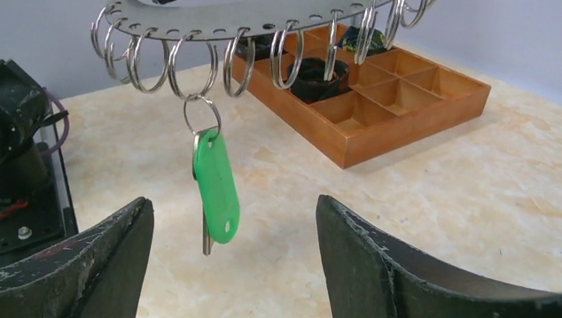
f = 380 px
Query: Tell me the distance from the camera to the point at x=75, y=152. (in cm) No need to be exact. Number only.
Result: 51
Query: I'd like the distance from the camera to the point at x=167, y=35. (in cm) No need to be exact. Number only.
Result: 12
Query: How far from the point at x=228, y=251 is the point at x=457, y=1, in cm? No need to be exact. Number only.
Result: 66
Query: How far is the point at x=402, y=303 located from the point at x=167, y=35, in cm? No need to be exact. Number only.
Result: 10
Query: whether the point at x=402, y=303 is farther from the viewer than the point at x=228, y=251
Yes or no?
Result: no
Query: In terms of distance to the camera, which is greater: the point at x=370, y=216 or the point at x=457, y=1?
Result: point at x=457, y=1
Query: Please report the distance between the lens and the point at x=291, y=163. (in cm) No need to be exact. Number only.
Result: 50
